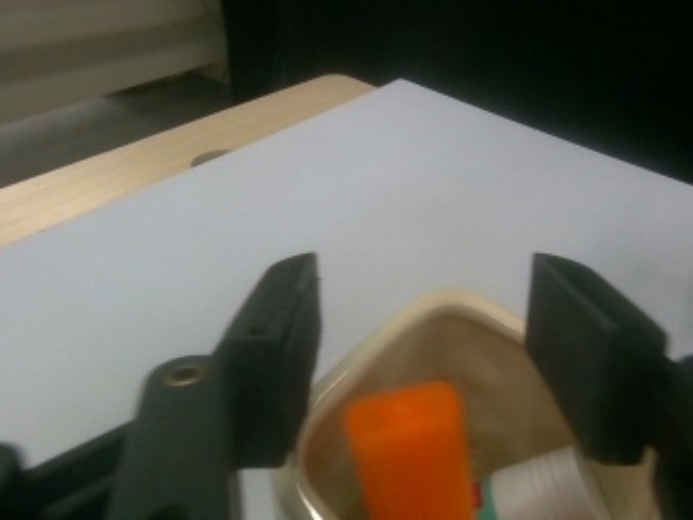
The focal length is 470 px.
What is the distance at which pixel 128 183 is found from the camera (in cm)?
40.0

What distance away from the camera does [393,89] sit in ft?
1.693

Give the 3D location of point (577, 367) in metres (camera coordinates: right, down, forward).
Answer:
(0.039, 0.018, 0.077)

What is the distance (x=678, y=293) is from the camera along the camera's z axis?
0.298m

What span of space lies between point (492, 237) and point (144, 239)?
0.237m

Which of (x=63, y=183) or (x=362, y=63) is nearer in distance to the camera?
(x=63, y=183)

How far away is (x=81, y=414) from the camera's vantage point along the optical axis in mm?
222

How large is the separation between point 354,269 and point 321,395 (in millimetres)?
190

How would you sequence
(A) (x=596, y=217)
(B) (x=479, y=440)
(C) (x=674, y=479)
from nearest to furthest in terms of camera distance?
(C) (x=674, y=479), (B) (x=479, y=440), (A) (x=596, y=217)

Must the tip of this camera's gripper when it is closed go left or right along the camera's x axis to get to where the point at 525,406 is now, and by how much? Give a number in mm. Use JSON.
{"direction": "right", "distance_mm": 38}

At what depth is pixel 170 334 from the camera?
0.258m

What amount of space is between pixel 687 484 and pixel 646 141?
0.751 m

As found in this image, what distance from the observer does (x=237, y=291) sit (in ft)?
0.932

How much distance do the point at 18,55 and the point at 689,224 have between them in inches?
58.35

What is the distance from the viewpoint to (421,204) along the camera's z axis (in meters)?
0.358

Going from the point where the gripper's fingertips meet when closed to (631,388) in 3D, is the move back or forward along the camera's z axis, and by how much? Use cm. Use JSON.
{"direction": "back", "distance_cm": 4.4}

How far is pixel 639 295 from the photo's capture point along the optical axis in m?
0.295

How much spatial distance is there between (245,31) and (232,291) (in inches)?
51.05

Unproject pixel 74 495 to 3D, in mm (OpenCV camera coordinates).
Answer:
(-35, 31, 63)

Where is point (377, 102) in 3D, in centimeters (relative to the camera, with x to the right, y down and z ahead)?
(3.3, -16.4, 48.9)

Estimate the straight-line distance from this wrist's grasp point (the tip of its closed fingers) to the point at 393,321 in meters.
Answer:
0.021

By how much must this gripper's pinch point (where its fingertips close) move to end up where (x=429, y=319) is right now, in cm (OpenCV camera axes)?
(0.7, 1.0, 2.3)

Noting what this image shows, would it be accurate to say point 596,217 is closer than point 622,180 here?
Yes

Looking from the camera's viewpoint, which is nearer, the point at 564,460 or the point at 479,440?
the point at 564,460

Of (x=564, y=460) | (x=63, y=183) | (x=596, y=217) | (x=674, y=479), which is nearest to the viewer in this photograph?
(x=674, y=479)

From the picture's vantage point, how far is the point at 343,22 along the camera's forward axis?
44.74 inches

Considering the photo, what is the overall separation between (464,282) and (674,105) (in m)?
0.556
